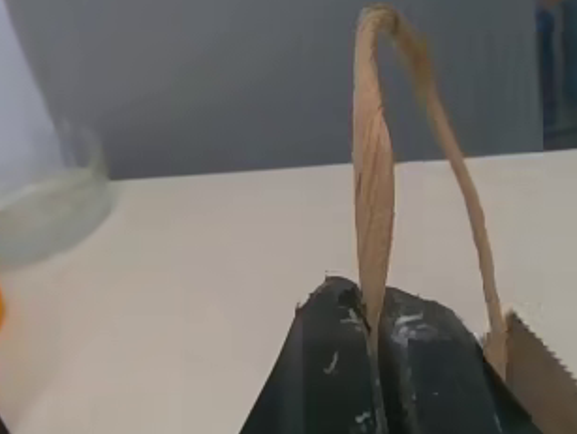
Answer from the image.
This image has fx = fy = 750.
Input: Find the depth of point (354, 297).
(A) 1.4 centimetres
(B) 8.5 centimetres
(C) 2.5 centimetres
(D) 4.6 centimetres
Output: B
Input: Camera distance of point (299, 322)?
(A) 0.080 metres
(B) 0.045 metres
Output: A
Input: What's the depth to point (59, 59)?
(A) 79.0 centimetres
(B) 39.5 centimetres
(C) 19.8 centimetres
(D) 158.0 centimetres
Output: A
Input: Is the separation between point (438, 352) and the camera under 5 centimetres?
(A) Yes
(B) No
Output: B
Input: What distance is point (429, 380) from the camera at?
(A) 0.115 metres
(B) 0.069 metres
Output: B
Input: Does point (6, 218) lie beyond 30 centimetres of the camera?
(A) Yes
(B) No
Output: A
